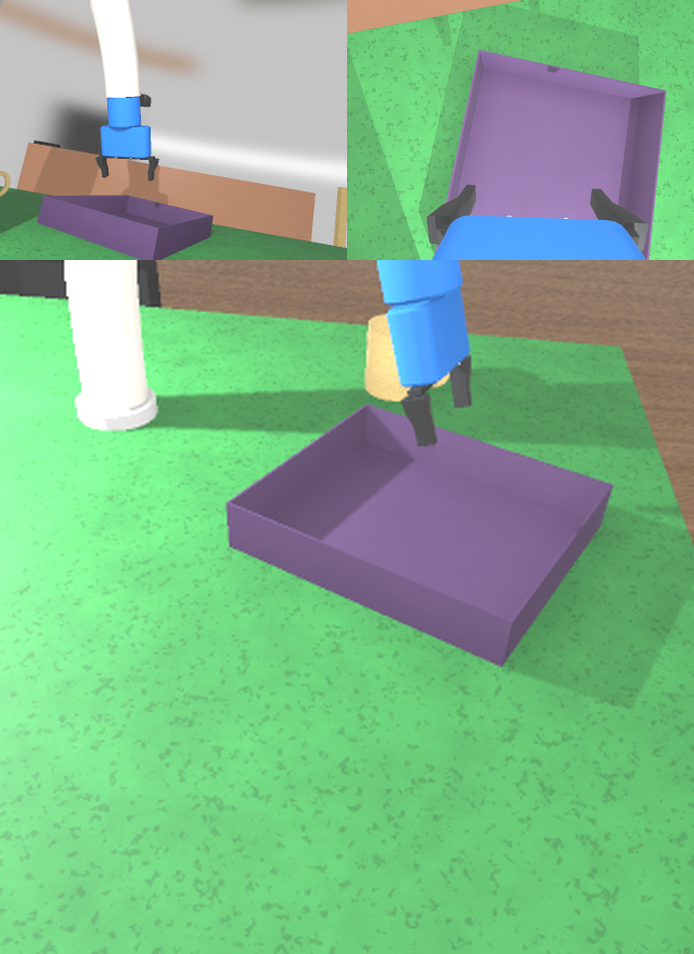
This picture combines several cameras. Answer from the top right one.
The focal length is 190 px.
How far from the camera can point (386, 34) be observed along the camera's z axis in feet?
0.878

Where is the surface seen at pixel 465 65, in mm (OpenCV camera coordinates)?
(-78, -92, 274)

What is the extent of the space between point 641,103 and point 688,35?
15.0 centimetres

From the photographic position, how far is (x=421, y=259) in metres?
0.247

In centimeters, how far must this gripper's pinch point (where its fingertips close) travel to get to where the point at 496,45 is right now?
21.8

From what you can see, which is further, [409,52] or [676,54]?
[676,54]

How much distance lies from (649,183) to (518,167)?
0.167 meters

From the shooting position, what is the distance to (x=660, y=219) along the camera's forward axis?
0.281m

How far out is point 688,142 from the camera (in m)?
0.296

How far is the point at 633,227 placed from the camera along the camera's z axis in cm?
12.2

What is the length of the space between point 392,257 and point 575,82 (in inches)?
12.97

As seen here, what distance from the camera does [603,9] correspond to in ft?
0.993

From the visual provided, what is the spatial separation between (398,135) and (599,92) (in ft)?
0.946

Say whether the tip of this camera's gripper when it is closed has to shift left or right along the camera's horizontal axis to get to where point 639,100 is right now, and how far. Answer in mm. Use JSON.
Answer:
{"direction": "right", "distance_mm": 169}

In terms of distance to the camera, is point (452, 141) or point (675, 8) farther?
point (675, 8)

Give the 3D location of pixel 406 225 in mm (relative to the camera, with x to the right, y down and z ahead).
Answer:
(-147, 123, 248)

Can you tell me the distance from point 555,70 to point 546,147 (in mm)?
104

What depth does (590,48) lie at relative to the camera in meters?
0.295

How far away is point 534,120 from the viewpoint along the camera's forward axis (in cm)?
27.3

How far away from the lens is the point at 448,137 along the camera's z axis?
263 millimetres

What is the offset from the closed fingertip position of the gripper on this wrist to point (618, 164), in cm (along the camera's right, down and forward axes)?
(13.1, -0.6, 11.2)

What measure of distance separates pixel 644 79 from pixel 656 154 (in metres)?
0.125

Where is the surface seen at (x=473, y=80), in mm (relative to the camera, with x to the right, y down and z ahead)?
(-55, -58, 225)
